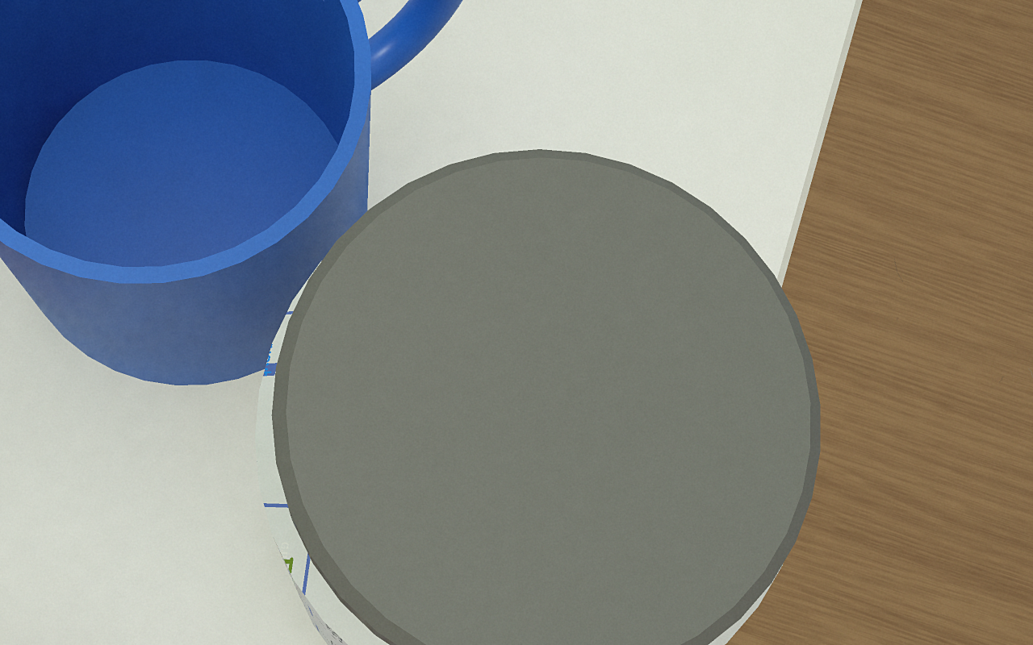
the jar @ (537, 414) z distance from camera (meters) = 0.215
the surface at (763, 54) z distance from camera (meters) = 0.388
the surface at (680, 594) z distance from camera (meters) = 0.211
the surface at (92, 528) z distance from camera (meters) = 0.344
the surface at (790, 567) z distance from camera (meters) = 1.109
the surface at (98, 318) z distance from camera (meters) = 0.299
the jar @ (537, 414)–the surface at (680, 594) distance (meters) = 0.031
